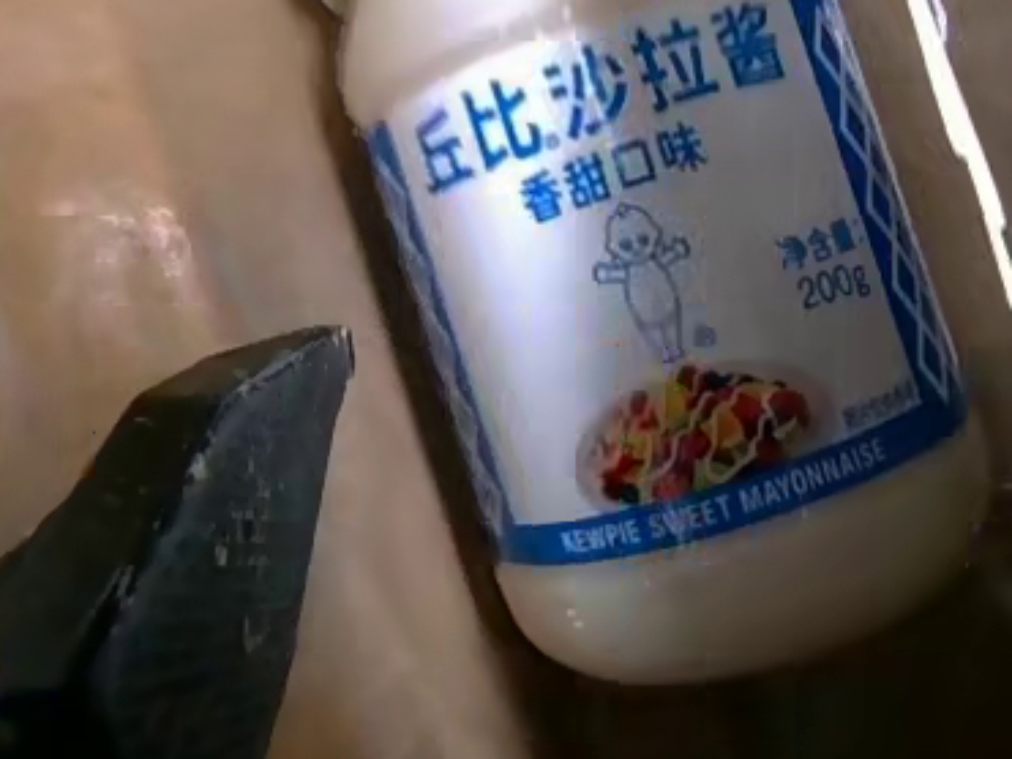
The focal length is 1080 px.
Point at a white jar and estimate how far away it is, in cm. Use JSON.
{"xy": [604, 83], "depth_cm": 10.0}
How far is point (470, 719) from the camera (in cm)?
11.4
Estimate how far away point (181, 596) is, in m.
0.068
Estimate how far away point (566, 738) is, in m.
0.122
